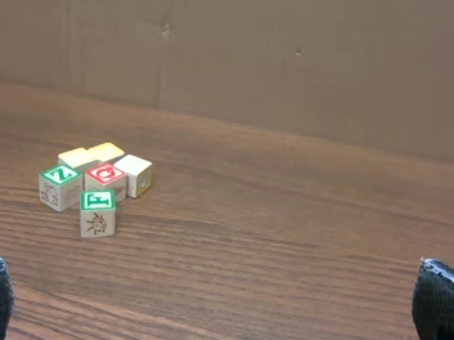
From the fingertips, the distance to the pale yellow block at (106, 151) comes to 38.6 cm.
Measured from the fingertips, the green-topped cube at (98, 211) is 29.6 cm away.
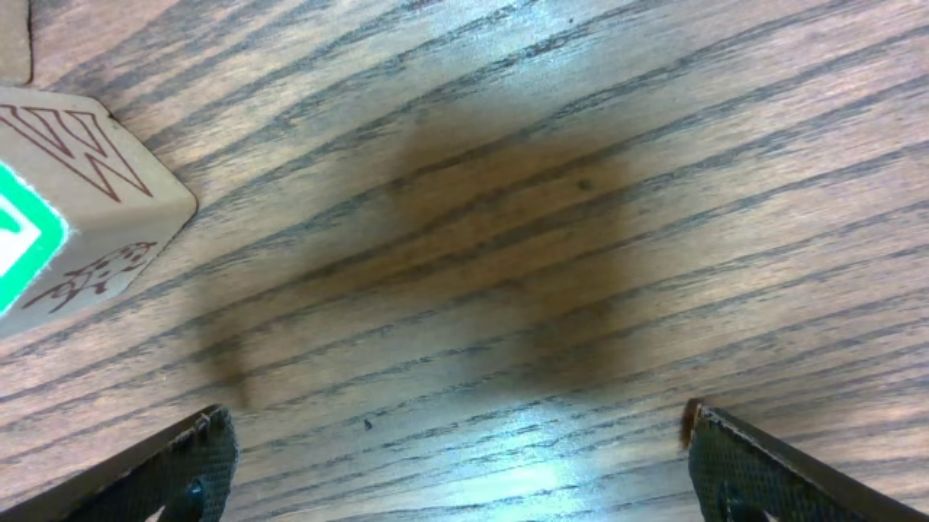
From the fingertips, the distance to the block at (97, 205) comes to 7.4 cm.
